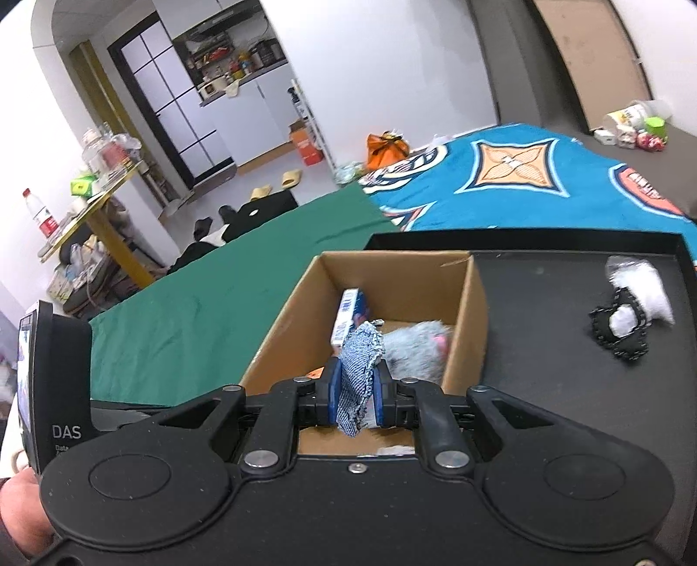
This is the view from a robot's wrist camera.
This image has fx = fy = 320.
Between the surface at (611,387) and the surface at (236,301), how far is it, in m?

0.501 meters

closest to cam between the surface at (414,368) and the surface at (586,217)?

the surface at (414,368)

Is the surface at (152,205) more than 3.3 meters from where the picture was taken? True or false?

false

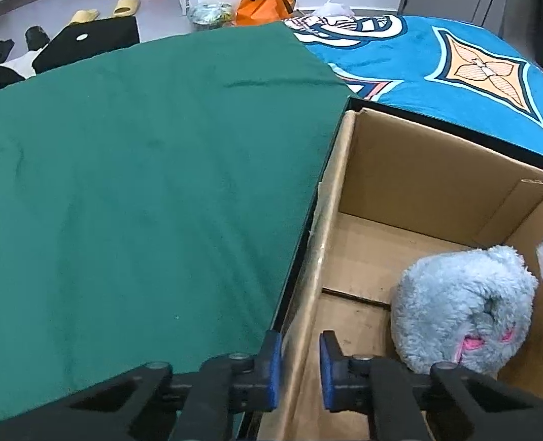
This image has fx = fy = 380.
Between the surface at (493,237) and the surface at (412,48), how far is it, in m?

0.335 meters

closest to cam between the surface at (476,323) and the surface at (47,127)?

the surface at (476,323)

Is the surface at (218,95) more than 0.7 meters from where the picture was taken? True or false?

false

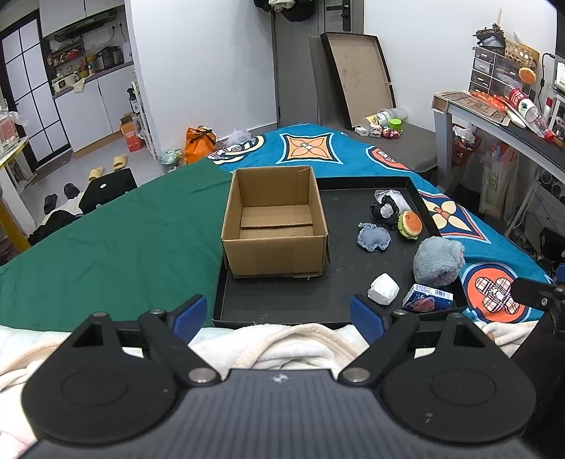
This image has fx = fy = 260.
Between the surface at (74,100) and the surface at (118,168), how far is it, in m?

1.038 meters

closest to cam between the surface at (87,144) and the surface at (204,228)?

the surface at (204,228)

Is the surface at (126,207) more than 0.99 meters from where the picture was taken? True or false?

false

